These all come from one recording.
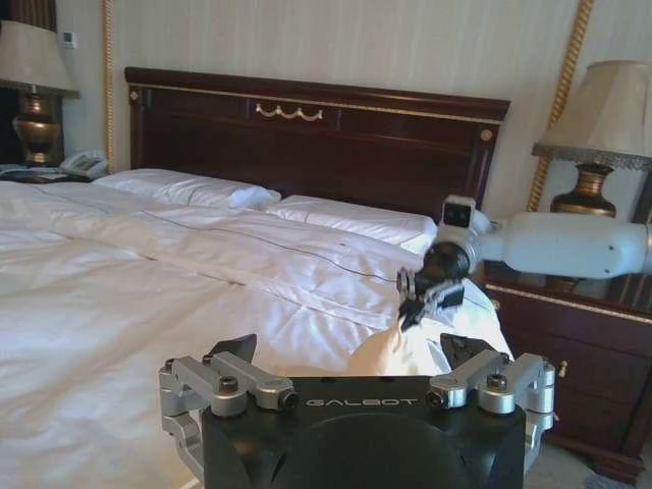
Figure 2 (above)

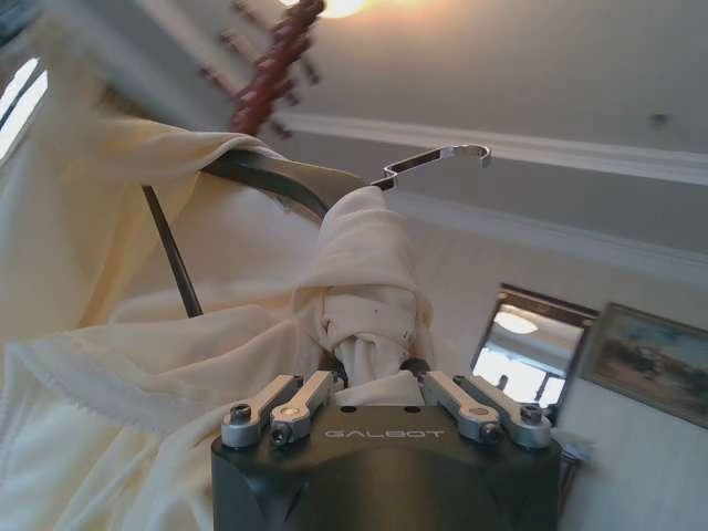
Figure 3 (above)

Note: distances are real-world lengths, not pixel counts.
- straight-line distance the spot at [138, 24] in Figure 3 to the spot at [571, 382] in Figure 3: 4.4 metres
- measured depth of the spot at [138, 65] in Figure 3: 4.1 metres
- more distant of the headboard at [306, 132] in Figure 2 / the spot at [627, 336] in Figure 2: The headboard at [306, 132] in Figure 2
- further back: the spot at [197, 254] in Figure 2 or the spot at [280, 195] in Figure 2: The spot at [280, 195] in Figure 2
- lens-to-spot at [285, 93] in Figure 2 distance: 1.9 metres
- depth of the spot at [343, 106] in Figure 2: 1.9 metres
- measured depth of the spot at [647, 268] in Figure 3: 3.2 metres
